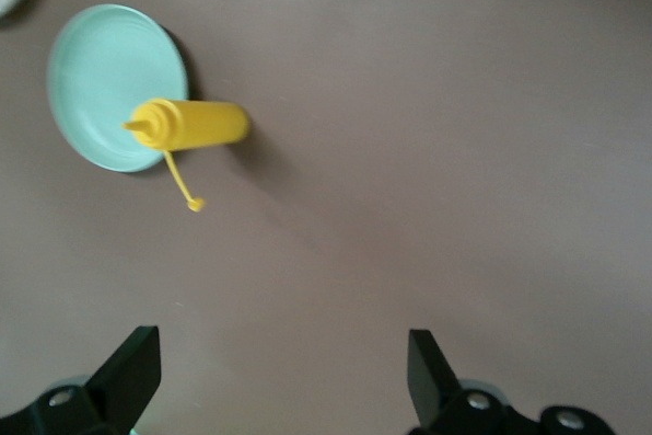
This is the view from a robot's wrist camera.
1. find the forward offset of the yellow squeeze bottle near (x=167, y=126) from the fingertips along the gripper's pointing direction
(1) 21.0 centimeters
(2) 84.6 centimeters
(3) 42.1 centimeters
(1)
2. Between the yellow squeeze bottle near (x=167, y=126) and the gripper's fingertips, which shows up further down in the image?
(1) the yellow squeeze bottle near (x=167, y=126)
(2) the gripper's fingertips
(2)
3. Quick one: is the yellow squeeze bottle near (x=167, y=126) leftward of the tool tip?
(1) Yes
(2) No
(1)
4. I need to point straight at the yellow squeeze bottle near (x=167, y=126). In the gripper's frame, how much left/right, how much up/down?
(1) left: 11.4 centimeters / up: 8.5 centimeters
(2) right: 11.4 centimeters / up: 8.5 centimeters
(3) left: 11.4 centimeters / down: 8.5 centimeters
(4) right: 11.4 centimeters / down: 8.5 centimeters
(1)
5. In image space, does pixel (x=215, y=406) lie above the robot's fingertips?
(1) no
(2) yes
(1)
